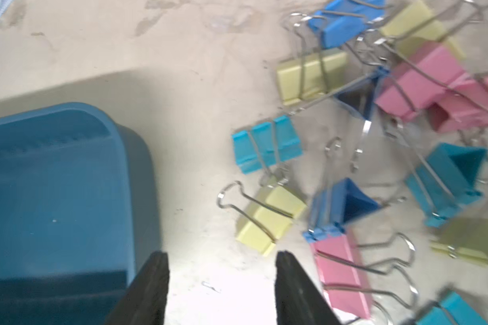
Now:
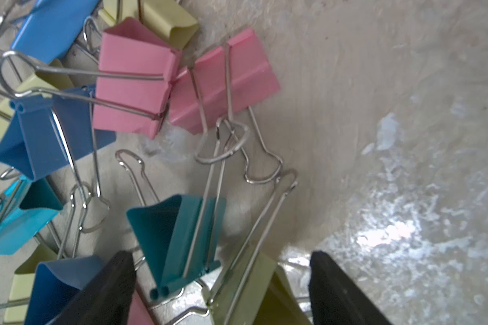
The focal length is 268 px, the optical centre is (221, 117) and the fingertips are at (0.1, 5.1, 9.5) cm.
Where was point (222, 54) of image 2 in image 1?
[477, 85]
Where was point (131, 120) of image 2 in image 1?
[401, 107]
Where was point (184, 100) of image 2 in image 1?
[461, 106]
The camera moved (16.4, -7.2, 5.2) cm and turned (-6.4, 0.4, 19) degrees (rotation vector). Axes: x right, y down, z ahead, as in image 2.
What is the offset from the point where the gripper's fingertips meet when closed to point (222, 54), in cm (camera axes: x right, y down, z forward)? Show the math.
Same point in image 1: (477, 85)
Lens distortion: small
Corrected for the turn = (477, 85) rotated by (6.4, -0.4, -19) degrees = (453, -30)
Disparity in x = 453 - 222 = 231 px
Pixels from centre = 453 - 221 = 232 px
Depth = (focal length * move right - pixels from centre * move ahead) / disparity = (268 * 16.4 - 232 * 5.2) / 231 = (4395.2 - 1206.4) / 231 = 3188.8 / 231 = 13.8 cm
Right of the camera ~ 0.1 cm
Down from the camera ~ -3.0 cm
From the fingertips = (right, down, depth) - fingertips = (0.1, -3.0, 13.8) - (0.1, 5.1, 9.5) = (0.0, -8.1, 4.3) cm
Between the fingers? no
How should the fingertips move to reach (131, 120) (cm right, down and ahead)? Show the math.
Same point in image 1: (401, 107)
Lens distortion: small
Corrected for the turn = (401, 107) rotated by (6.4, -0.4, -19) degrees = (384, 18)
Disparity in x = 384 - 131 = 253 px
Pixels from centre = 384 - 221 = 163 px
Depth = (focal length * move right - pixels from centre * move ahead) / disparity = (268 * 16.4 - 163 * 5.2) / 253 = (4395.2 - 847.6) / 253 = 3547.6 / 253 = 14.0 cm
Right of the camera = (x - centre x) * depth / focal length = (131 - 221) * 14.0 / 268 = -4.7 cm
Down from the camera = (y - centre y) * depth / focal length = (120 - 117) * 14.0 / 268 = 0.2 cm
From the fingertips = (right, down, depth) - fingertips = (-4.7, 0.2, 14.0) - (0.1, 5.1, 9.5) = (-4.8, -4.9, 4.5) cm
Between the fingers? no
